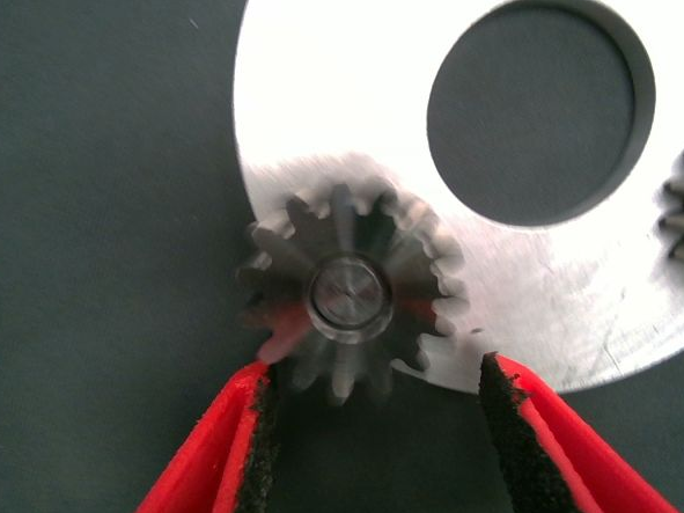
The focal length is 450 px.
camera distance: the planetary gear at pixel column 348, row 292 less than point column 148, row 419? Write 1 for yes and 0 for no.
1
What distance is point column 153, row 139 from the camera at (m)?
Approx. 0.109 m.
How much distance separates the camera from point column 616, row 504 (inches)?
Approx. 2.4 in.
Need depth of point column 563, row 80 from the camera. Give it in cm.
Approx. 10.5 cm.
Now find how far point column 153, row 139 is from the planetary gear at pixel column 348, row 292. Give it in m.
Approx. 0.065 m.
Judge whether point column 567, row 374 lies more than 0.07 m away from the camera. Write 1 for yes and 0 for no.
1
